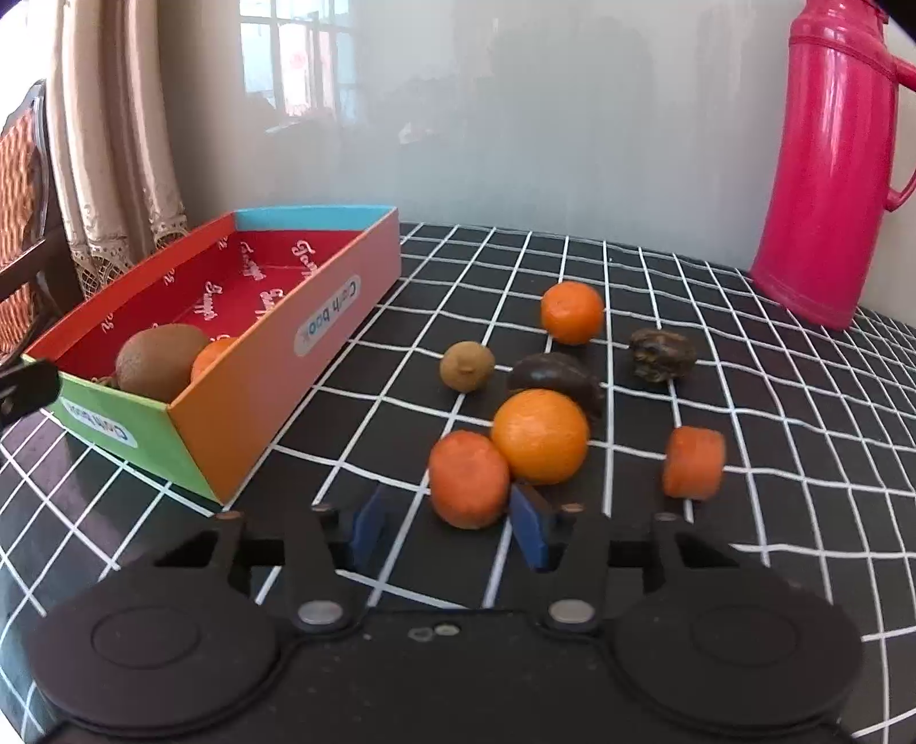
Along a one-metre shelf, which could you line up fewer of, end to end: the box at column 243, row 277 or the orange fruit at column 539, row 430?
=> the box
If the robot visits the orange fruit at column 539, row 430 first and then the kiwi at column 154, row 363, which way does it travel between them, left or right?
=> left
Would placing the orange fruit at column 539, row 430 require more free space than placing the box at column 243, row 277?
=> no
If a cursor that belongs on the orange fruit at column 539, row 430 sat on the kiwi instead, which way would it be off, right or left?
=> left
